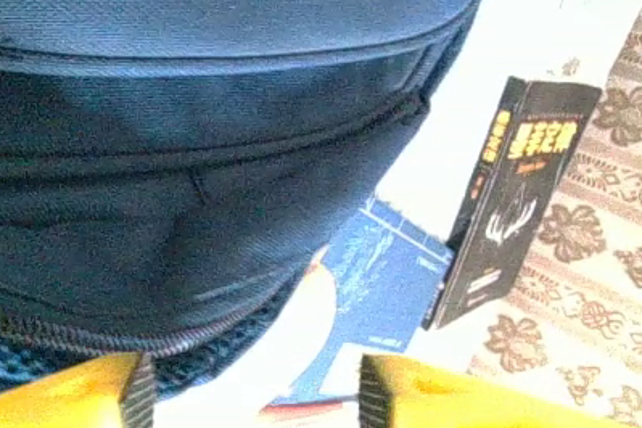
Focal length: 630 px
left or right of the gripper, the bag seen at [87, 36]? Left
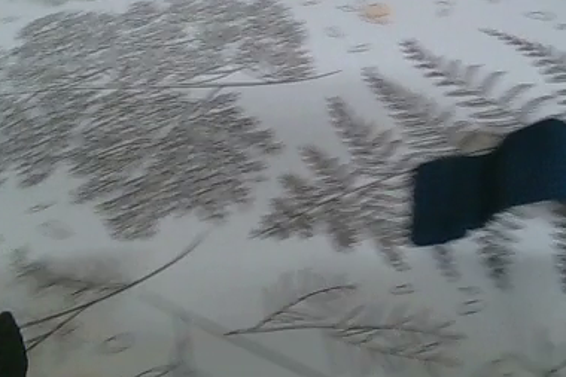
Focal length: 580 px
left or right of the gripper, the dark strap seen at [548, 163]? Right
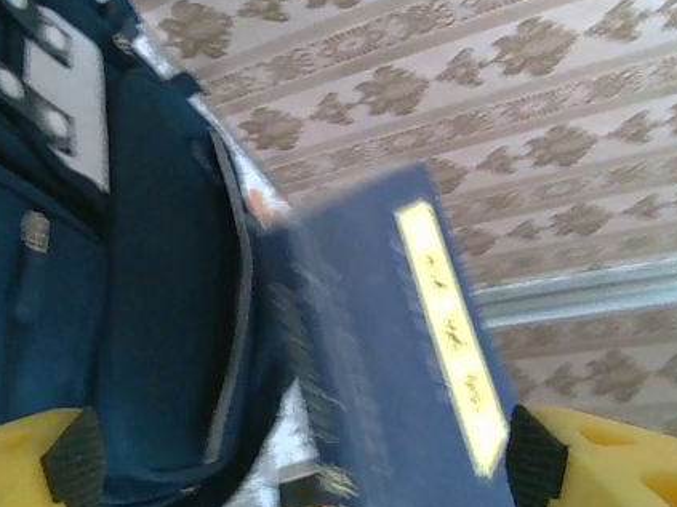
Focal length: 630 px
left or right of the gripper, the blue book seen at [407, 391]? Right
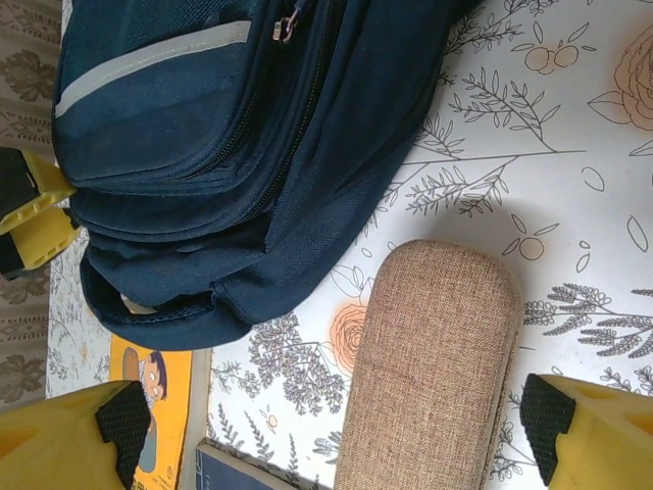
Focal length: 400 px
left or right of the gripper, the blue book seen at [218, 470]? Left
